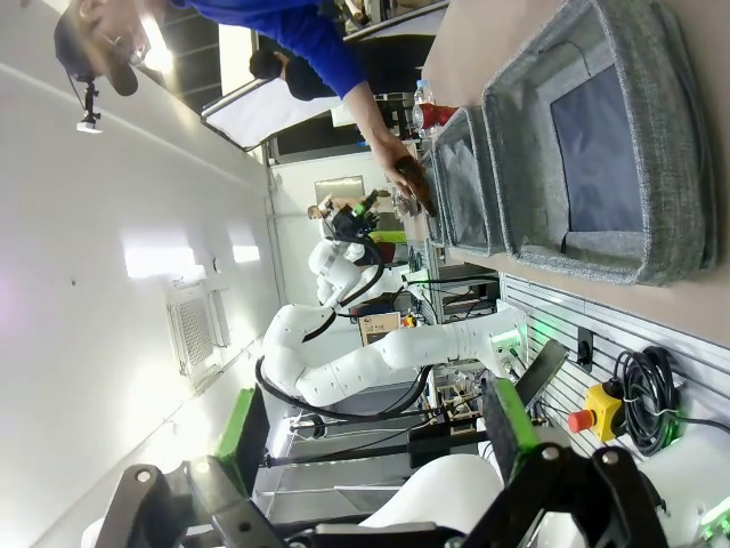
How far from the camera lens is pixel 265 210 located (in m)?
5.860

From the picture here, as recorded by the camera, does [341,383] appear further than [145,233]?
No

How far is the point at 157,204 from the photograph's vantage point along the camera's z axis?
2836 millimetres

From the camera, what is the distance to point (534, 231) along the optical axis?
1.621 ft

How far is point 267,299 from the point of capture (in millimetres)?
5445

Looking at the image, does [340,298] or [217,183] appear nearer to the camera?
[340,298]

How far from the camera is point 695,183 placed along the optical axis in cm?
21.5

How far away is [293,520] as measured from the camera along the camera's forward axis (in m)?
3.341

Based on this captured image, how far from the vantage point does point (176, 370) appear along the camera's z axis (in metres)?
2.729

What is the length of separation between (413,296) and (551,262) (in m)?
2.511

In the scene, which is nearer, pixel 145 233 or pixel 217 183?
pixel 145 233

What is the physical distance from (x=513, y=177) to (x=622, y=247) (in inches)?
7.02

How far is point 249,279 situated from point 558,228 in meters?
4.569

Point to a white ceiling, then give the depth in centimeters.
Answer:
(124, 378), 207.9 centimeters

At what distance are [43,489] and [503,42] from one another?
7.018 feet

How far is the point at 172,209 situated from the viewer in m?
3.079

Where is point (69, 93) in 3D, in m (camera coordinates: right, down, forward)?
(-1.704, -1.088, 1.753)

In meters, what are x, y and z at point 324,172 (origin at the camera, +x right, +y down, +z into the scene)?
(-0.603, -1.599, 5.868)
